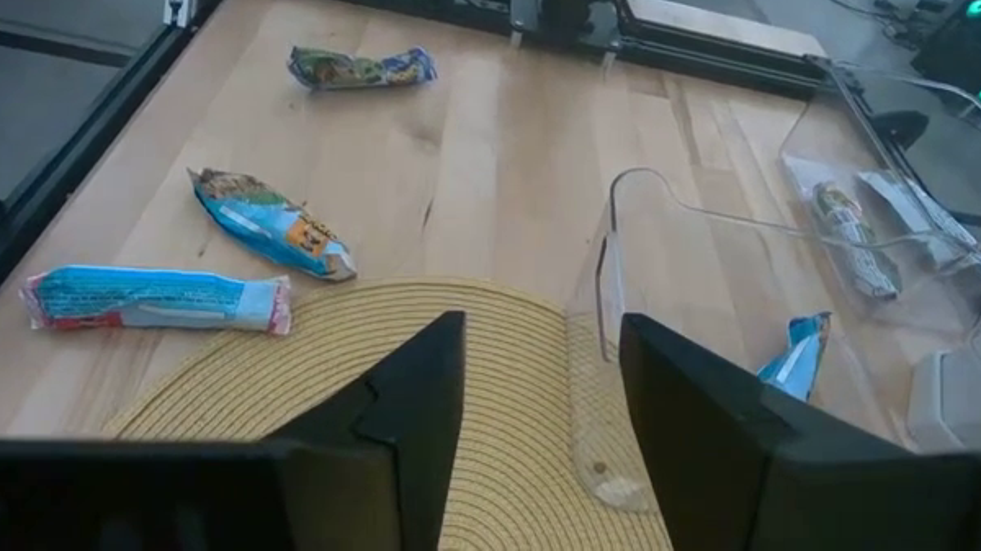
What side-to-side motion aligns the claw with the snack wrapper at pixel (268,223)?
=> left: 153 millimetres
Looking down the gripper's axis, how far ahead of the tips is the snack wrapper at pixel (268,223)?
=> ~224 millimetres
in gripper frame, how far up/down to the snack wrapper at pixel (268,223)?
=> down: 43 millimetres
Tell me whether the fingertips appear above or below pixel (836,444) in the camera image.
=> above
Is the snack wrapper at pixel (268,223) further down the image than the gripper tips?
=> no
